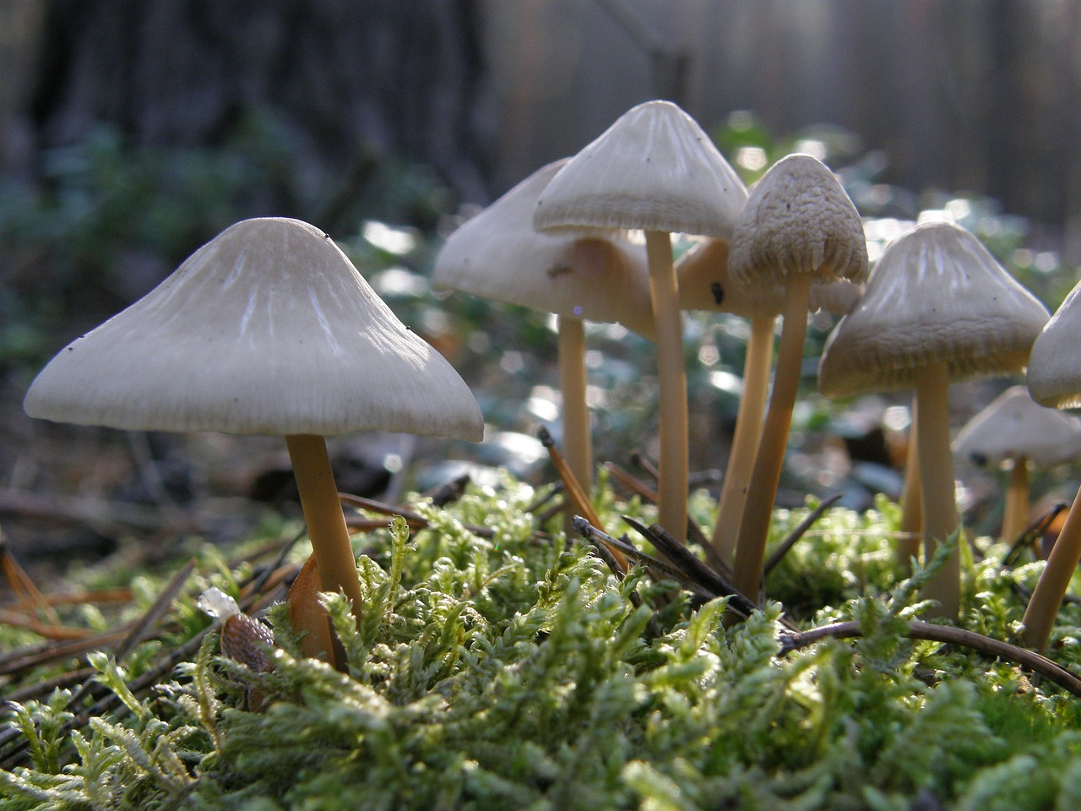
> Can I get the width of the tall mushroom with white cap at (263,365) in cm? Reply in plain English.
That'd be about 3.3 centimeters.
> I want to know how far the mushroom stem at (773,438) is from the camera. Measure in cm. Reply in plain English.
The camera is 10.9 centimeters from the mushroom stem at (773,438).
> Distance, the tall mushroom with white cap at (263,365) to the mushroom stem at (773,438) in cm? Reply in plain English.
Approximately 5.2 centimeters.
